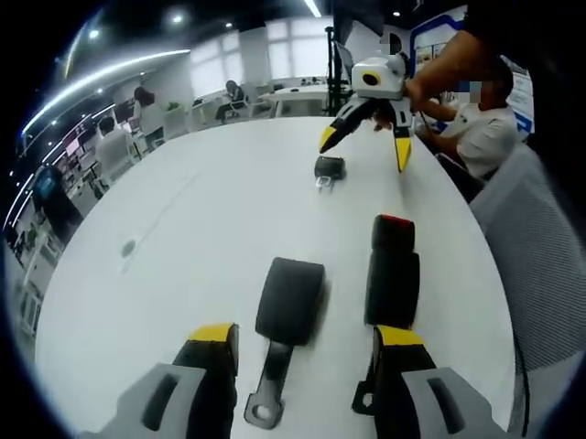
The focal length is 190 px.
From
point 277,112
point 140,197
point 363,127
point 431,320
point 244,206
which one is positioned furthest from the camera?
point 277,112

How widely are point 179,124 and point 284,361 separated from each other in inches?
168.77

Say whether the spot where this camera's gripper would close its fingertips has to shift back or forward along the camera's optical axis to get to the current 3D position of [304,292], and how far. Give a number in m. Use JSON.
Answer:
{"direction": "forward", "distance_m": 0.052}

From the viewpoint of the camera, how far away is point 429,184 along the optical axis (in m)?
0.321

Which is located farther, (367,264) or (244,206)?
(244,206)

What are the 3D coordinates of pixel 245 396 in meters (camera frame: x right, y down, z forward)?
(-0.050, 0.143, 0.124)

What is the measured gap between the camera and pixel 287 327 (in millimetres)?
148

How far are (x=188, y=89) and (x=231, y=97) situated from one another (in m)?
1.462

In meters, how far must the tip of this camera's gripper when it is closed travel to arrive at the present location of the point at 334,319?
0.068

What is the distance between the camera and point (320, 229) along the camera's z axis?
253 mm

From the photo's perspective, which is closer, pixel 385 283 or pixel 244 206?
pixel 385 283

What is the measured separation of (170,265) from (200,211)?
11.2 centimetres

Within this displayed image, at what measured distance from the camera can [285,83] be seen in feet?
11.895

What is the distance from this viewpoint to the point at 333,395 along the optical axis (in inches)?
4.84

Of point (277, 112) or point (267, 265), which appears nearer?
point (267, 265)

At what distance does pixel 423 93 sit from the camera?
21.4 centimetres

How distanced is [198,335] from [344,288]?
0.150 metres

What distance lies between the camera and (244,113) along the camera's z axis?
3.187 meters

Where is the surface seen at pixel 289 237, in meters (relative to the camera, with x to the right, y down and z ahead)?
(-0.015, 0.002, 0.247)

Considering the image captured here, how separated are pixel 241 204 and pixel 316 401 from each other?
28.6cm

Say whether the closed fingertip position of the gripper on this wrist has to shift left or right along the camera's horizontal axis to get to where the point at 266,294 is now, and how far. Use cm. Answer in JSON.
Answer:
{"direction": "left", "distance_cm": 3.4}

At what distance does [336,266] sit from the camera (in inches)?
8.40

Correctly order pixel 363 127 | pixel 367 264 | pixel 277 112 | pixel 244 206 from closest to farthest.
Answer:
pixel 367 264
pixel 244 206
pixel 363 127
pixel 277 112

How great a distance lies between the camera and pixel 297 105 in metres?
2.487

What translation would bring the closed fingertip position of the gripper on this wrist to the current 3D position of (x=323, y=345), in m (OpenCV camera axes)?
(0.017, 0.041, 0.041)

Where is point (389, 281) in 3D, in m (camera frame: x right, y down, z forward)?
(0.081, 0.042, 0.162)

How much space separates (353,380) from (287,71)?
5318 mm
